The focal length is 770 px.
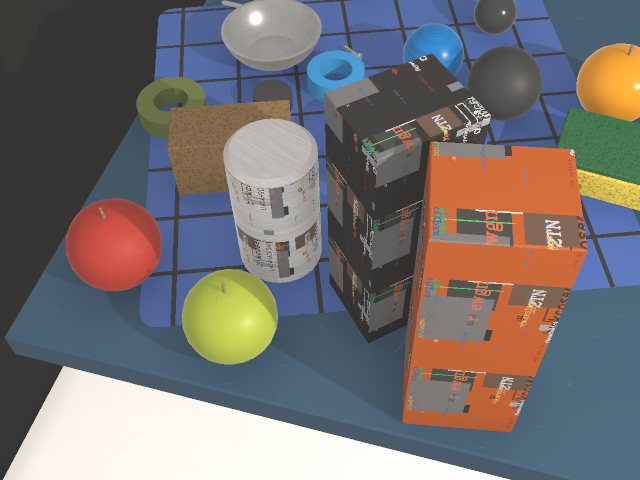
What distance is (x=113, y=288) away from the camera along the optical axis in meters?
0.584

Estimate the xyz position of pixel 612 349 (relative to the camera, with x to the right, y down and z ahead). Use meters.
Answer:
(0.216, 0.081, 0.570)

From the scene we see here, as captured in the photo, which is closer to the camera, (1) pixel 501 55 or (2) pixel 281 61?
(1) pixel 501 55

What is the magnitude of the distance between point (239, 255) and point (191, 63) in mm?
249

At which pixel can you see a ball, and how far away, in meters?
(505, 82), 0.667 meters

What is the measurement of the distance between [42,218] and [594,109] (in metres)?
0.819

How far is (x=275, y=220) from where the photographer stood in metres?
0.546

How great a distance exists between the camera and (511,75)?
665mm

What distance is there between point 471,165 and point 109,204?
11.80 inches

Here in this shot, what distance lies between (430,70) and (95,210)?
0.897 feet

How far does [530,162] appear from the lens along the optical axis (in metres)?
0.400

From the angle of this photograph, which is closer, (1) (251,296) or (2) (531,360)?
(2) (531,360)

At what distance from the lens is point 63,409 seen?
50.06 inches

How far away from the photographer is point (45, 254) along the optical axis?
1190 millimetres

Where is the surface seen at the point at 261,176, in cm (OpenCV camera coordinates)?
(-3.9, -4.3, 51.9)

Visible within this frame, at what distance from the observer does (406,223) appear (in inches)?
18.89

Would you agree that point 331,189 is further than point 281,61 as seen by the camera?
No

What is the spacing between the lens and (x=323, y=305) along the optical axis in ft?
1.967
